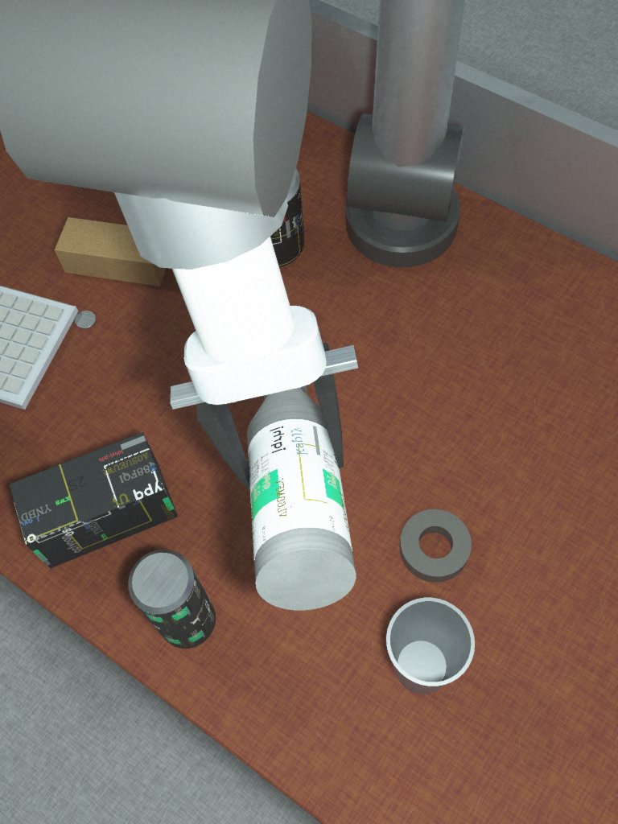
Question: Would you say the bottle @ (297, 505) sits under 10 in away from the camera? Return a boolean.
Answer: false

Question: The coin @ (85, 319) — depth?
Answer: 38.4 in.

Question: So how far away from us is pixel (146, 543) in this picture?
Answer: Close to 33.6 in.

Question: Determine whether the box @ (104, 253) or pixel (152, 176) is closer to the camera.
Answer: Closer: pixel (152, 176)

